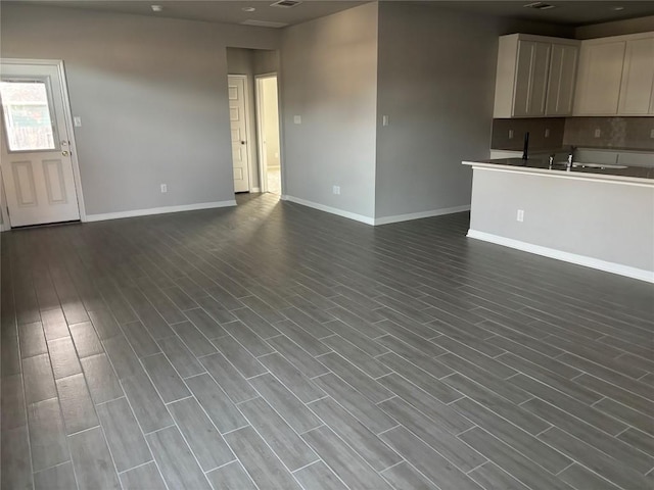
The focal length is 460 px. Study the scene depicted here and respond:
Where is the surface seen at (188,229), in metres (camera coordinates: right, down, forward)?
(-1.83, -0.21, 6.10)

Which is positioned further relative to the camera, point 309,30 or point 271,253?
point 309,30

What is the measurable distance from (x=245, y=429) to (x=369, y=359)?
91 centimetres

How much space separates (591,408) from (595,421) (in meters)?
0.11

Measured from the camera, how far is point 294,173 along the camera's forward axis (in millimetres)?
7652

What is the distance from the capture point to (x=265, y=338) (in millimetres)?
3133

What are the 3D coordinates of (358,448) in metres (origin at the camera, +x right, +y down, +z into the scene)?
(0.14, 0.92, 2.08)

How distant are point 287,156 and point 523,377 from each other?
585 cm

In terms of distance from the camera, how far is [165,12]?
5.99 metres

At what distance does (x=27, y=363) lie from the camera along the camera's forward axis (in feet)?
9.32

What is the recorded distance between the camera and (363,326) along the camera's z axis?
329 cm

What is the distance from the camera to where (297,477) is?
1.92 m

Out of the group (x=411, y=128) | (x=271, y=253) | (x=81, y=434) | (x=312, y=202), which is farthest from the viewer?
(x=312, y=202)

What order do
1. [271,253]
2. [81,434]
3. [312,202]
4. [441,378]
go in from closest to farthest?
[81,434], [441,378], [271,253], [312,202]

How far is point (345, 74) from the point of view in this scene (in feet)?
20.3

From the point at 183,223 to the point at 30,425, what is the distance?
4.35m

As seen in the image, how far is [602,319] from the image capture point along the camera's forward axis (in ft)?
11.1

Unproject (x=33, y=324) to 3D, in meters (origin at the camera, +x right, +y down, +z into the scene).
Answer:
(-2.15, 0.58, 3.38)

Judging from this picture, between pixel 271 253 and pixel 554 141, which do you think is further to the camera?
pixel 554 141

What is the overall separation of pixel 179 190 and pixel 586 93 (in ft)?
21.3

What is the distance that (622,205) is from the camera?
4.17m

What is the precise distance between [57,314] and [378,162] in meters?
3.99

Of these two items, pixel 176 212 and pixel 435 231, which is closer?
pixel 435 231
